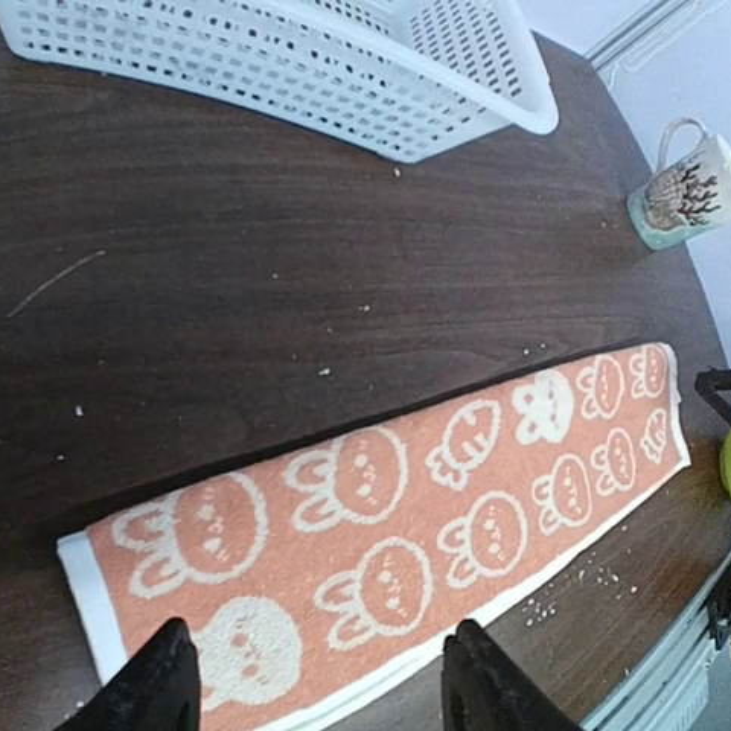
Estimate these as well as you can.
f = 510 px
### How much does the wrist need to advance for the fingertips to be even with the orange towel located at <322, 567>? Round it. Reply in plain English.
Looking down the gripper's axis, the fingertips are behind the orange towel located at <322, 567> by 11 centimeters.

